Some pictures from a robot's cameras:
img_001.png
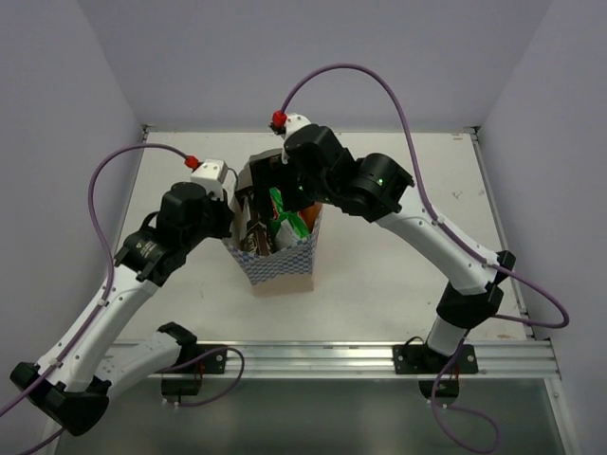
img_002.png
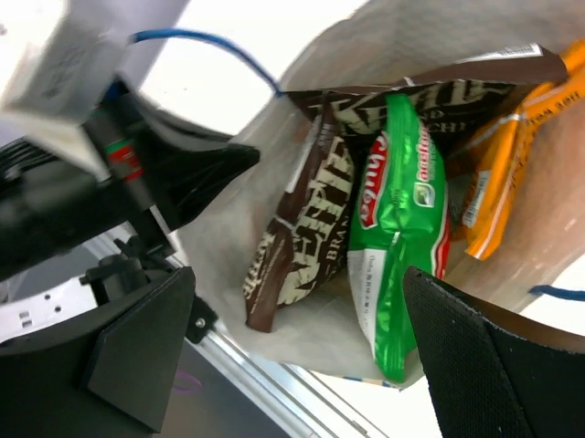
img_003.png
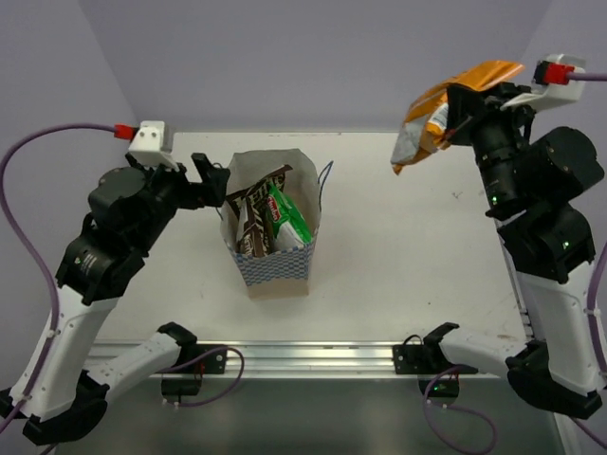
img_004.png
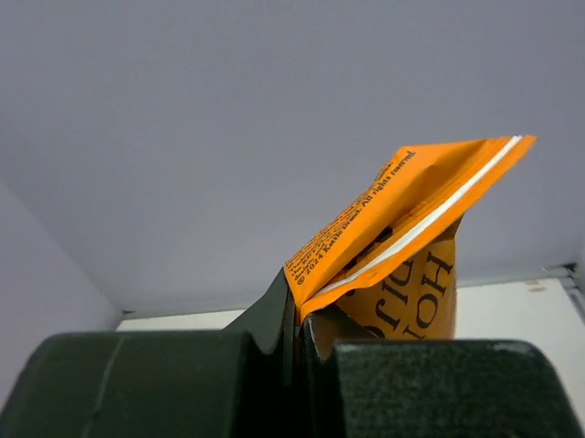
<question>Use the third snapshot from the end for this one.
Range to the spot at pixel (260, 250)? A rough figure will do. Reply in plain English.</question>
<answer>It's roughly 26 cm from the lens.</answer>
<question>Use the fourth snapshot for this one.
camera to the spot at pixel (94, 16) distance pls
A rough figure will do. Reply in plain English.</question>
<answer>56 cm, roughly.</answer>
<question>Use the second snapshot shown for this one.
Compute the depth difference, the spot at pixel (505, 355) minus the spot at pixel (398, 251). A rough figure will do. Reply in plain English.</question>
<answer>That's about -15 cm.</answer>
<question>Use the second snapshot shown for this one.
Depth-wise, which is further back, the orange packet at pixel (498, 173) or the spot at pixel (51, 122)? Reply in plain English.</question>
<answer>The orange packet at pixel (498, 173) is the farther one.</answer>
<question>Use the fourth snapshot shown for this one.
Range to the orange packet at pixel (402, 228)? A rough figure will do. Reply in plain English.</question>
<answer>10 cm from the camera.</answer>
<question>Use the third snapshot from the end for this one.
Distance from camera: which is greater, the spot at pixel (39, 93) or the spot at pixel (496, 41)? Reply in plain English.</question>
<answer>The more distant is the spot at pixel (496, 41).</answer>
